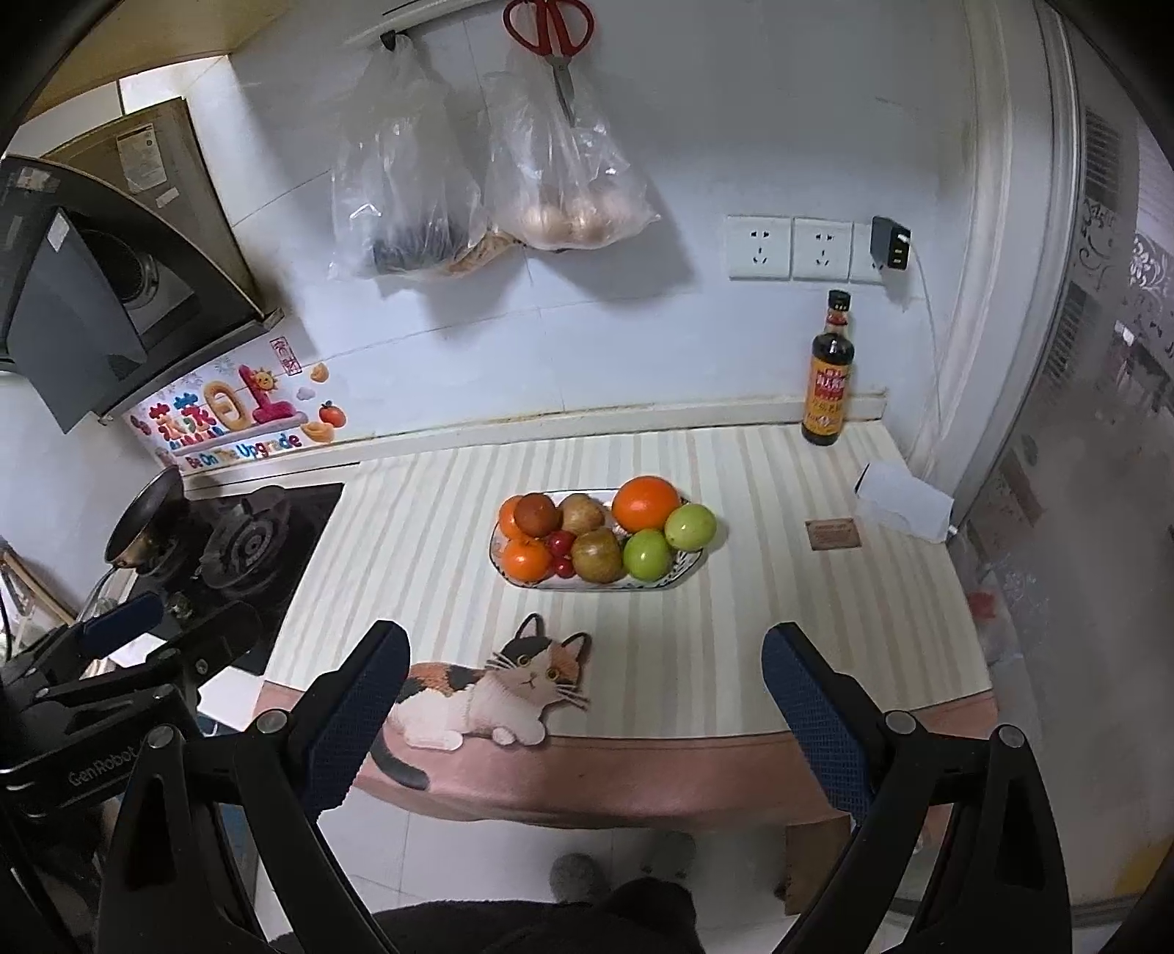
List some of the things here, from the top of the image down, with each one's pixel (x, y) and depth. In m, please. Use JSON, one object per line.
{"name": "clear plastic bag", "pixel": [552, 183], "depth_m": 0.372}
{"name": "clear plastic bag", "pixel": [406, 202], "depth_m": 0.378}
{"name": "orange fruit", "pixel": [647, 502], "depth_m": 0.531}
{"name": "brown pear", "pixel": [582, 514], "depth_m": 0.550}
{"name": "orange fruit", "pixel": [508, 525], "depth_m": 0.577}
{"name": "green apple", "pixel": [691, 527], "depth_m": 0.498}
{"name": "brown card", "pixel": [838, 533], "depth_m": 0.532}
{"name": "red cherry tomato", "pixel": [560, 544], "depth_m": 0.538}
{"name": "black gas stove", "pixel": [255, 549], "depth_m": 0.681}
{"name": "green apple", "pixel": [647, 556], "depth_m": 0.502}
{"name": "brown pear", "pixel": [597, 558], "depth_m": 0.506}
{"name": "orange fruit", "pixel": [526, 560], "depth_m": 0.532}
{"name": "patterned oval plate", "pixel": [683, 562], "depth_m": 0.534}

